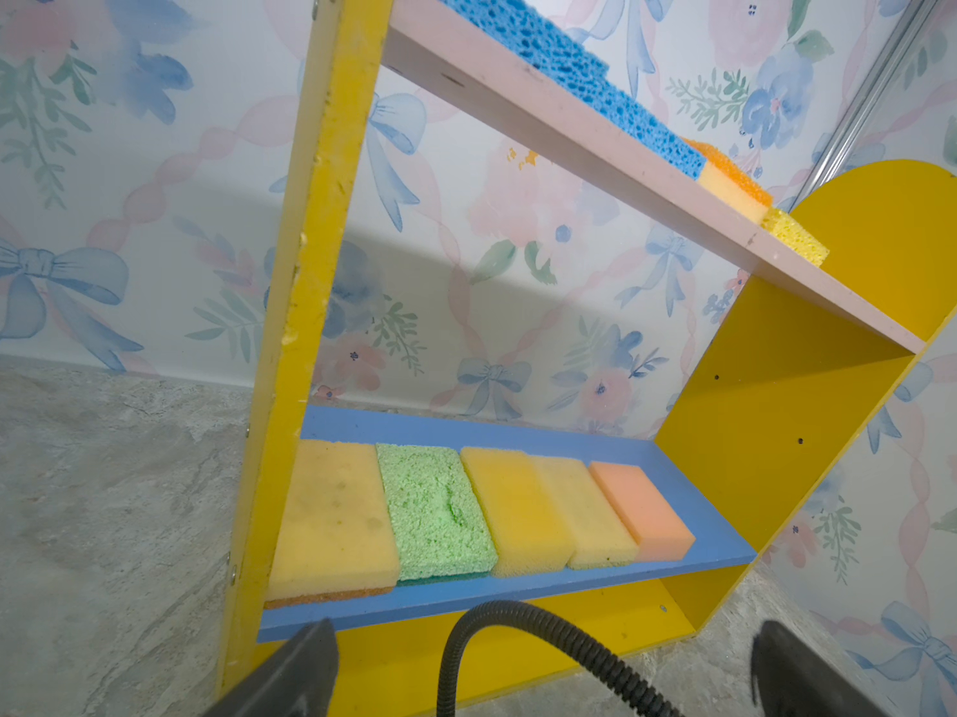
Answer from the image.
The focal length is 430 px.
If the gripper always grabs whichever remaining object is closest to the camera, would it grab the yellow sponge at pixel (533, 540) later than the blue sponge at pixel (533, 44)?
yes
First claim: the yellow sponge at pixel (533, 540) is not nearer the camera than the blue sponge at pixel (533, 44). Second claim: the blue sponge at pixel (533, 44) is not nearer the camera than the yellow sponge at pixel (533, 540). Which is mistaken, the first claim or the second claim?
the second claim
